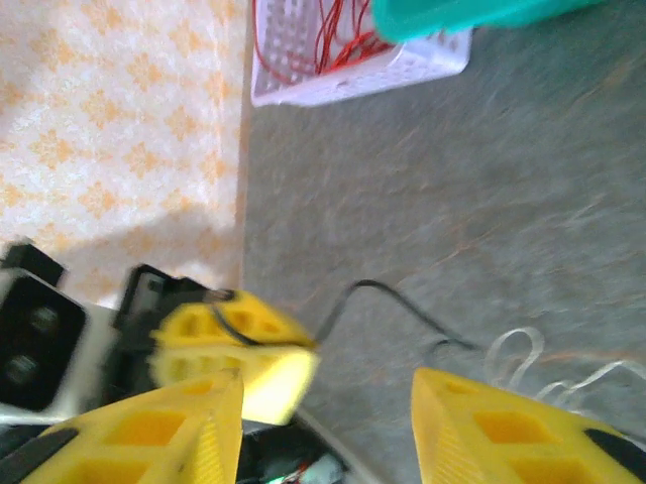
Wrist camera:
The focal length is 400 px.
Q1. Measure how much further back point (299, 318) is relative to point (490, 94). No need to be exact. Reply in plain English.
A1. Around 0.23m deeper.

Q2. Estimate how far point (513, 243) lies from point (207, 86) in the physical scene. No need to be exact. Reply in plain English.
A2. They're about 0.61m apart.

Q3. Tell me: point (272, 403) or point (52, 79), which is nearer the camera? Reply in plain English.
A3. Point (272, 403) is closer.

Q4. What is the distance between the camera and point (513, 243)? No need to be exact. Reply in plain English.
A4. The depth is 0.29m.

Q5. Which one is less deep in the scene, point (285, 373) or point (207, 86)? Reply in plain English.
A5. Point (285, 373), it seems.

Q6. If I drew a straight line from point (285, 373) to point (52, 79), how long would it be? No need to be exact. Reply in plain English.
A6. About 0.64m apart.

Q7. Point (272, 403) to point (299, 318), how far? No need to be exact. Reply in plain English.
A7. roughly 0.38m

